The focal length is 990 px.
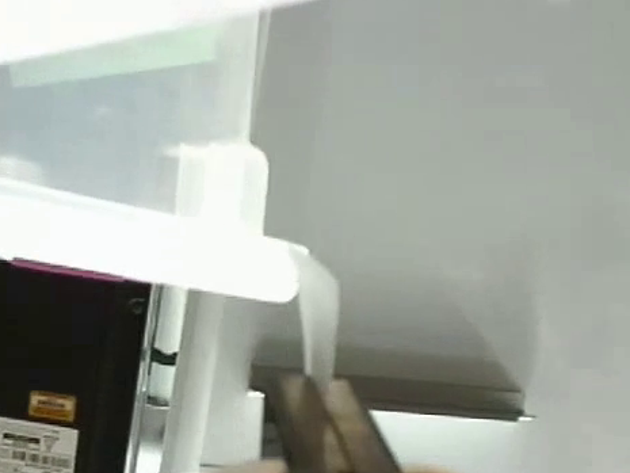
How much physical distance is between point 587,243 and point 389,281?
0.28 m

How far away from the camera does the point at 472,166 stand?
4.092 feet

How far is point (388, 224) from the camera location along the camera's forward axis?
1.20 meters

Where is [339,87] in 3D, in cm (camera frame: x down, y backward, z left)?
(-16.8, -117.8, -2.4)

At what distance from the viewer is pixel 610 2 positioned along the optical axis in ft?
4.37

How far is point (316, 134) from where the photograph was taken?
3.821 feet

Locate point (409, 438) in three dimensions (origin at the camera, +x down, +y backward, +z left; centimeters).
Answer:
(24.2, -120.9, -11.2)

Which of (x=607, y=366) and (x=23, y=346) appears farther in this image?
(x=607, y=366)

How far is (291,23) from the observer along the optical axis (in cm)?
115.9

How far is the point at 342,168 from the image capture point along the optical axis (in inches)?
46.31

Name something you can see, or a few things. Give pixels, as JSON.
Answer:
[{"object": "tape strip", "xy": [319, 315]}]

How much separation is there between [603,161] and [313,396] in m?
1.22

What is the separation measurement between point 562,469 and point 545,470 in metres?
0.03

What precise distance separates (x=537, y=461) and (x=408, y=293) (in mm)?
284

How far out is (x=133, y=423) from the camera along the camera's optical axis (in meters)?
0.72

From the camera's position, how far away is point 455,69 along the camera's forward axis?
1.24 meters

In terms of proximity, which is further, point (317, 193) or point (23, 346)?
point (317, 193)

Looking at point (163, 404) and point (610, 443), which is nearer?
point (163, 404)
